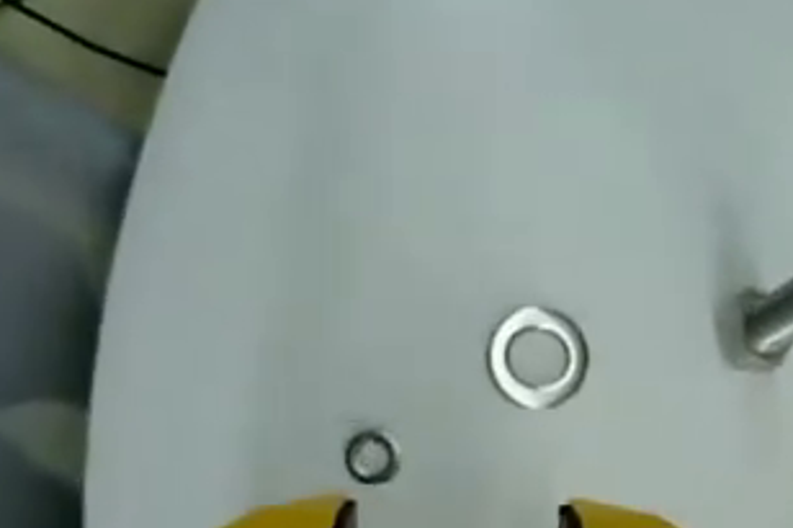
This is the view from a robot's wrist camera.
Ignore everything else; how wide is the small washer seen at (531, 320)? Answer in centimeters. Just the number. 3.5
